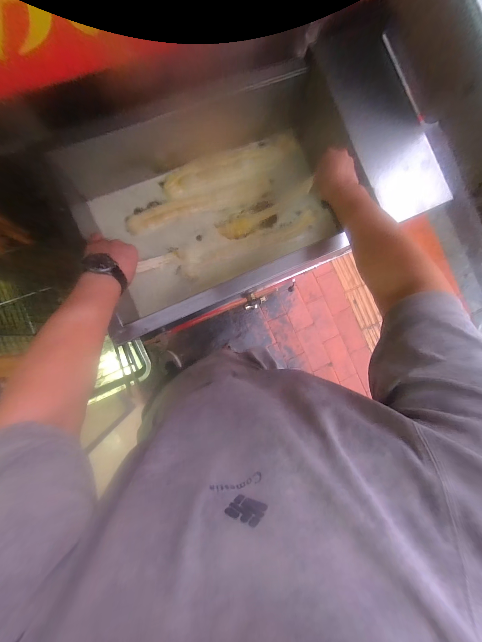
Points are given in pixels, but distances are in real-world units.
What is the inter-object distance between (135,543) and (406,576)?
0.190m

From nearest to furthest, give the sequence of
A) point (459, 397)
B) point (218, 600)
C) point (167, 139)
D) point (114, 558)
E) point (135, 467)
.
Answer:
point (218, 600), point (114, 558), point (459, 397), point (135, 467), point (167, 139)

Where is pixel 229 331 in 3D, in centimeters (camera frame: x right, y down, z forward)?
(-7.2, 6.5, 150.9)

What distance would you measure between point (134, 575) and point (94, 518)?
0.213ft

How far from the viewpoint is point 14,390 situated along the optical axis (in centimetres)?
26.7

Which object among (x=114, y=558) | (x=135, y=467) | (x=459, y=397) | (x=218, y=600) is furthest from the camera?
(x=135, y=467)

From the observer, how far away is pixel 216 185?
62.5 centimetres

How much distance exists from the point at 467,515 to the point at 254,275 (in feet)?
1.482

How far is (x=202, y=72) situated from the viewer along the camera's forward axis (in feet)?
1.740

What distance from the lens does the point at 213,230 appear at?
2.068 feet

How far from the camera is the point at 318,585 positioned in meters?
0.149

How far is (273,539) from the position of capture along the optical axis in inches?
7.00

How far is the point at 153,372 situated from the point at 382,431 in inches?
55.47

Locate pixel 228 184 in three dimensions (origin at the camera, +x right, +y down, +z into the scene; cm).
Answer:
(-3.3, -35.0, 63.0)

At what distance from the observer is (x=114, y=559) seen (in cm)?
18.5

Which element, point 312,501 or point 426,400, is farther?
point 426,400

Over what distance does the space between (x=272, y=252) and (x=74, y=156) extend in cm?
47.7

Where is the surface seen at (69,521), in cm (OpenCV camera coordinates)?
(-14.5, 17.0, 20.8)

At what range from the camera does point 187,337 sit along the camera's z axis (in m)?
1.440

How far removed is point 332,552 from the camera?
0.168 m

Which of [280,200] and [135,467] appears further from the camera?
[280,200]

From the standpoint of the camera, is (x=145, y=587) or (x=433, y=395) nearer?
(x=145, y=587)

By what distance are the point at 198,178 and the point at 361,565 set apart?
0.715 metres
